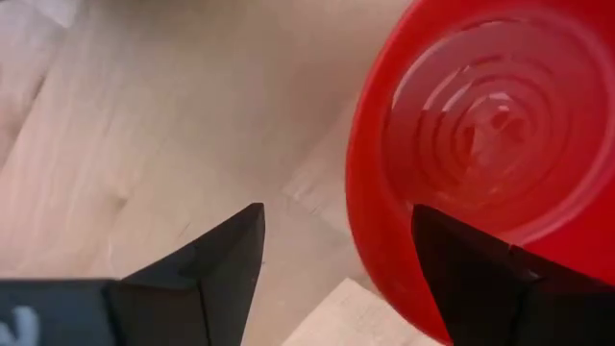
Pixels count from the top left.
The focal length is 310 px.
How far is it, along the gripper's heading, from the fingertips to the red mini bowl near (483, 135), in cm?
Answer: 1.5cm.
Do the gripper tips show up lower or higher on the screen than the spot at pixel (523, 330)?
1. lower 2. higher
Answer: 2
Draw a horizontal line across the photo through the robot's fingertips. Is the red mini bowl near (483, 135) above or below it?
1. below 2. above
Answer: 2
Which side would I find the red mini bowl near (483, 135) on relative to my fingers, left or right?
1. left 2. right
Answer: 2
